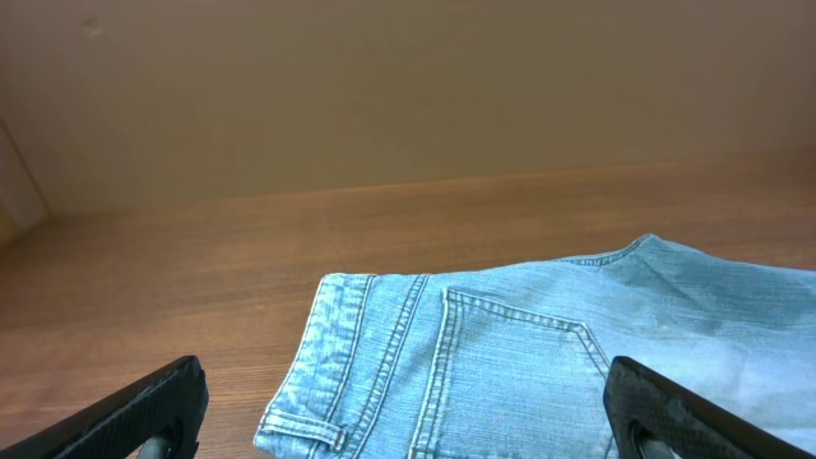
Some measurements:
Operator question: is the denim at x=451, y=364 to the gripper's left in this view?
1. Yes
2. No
2
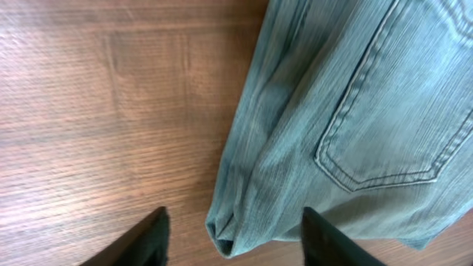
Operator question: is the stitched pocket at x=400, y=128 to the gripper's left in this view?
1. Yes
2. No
2
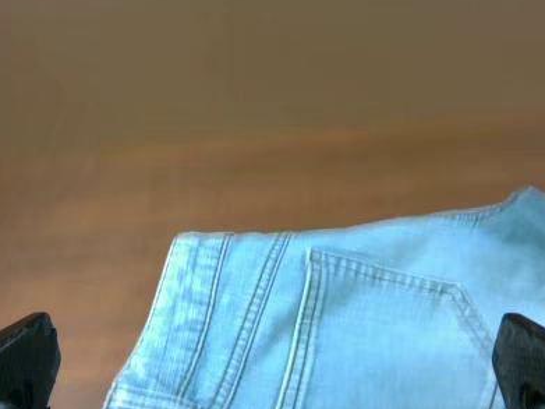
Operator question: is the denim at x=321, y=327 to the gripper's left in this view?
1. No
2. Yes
1
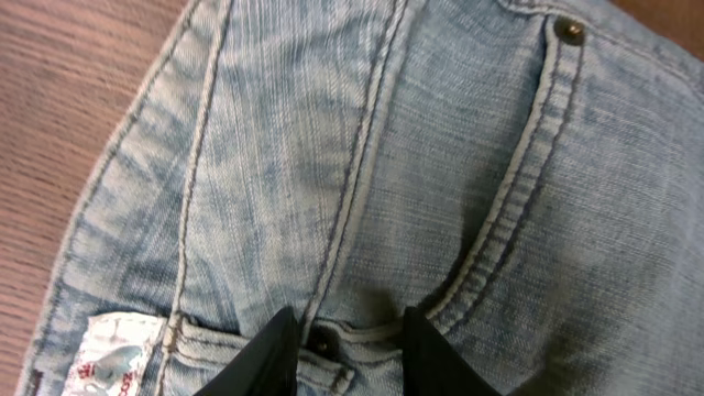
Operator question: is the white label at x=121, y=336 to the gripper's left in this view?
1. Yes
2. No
1
